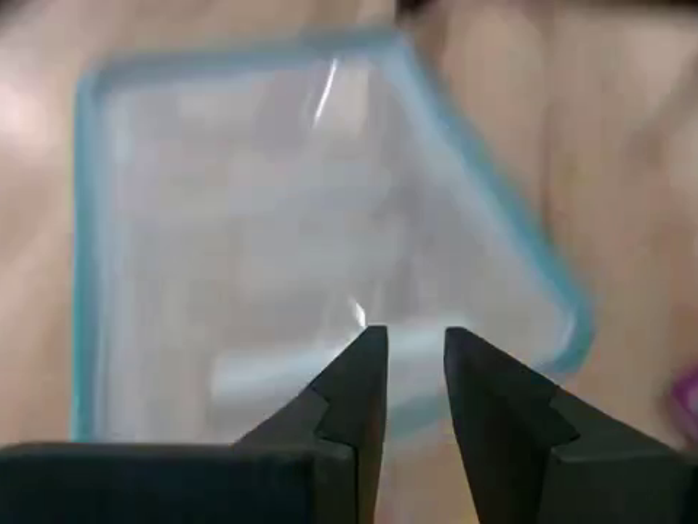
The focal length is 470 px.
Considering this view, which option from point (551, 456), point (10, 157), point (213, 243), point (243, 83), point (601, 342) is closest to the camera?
point (551, 456)

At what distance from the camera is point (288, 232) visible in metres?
0.306

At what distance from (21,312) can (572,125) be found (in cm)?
40.8

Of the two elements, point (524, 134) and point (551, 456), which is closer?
point (551, 456)

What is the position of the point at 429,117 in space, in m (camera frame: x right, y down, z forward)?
(0.066, -0.118, 0.383)

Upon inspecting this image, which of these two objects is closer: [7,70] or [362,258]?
[362,258]

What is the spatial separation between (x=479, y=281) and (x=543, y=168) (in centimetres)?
12.4

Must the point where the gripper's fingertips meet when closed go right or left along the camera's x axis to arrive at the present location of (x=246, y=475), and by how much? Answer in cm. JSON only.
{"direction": "left", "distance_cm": 2.3}

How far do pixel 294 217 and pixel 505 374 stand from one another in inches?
9.80

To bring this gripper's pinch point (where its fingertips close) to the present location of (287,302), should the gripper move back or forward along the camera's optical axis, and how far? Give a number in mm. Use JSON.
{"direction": "forward", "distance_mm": 165}

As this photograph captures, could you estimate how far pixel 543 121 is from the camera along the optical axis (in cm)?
38.3

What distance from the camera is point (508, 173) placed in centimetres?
34.2

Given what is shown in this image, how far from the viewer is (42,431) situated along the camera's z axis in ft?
0.747

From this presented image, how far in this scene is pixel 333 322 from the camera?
266 millimetres

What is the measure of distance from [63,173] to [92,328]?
137 mm

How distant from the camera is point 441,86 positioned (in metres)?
0.409

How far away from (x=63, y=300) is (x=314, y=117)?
221mm

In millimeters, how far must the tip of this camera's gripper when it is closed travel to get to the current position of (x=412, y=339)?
153

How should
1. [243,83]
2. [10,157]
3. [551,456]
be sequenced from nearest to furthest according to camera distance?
[551,456] → [10,157] → [243,83]

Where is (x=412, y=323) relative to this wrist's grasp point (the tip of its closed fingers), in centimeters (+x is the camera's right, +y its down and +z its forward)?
(2.0, 1.5, 15.6)

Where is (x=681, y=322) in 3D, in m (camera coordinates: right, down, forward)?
(0.195, 0.035, 0.265)

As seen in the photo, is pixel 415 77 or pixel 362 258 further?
pixel 415 77

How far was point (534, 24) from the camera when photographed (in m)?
0.486

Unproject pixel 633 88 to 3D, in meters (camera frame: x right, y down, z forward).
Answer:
(0.260, -0.159, 0.417)

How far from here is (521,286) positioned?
0.281 metres

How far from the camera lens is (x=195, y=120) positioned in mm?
378

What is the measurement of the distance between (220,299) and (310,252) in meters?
0.061
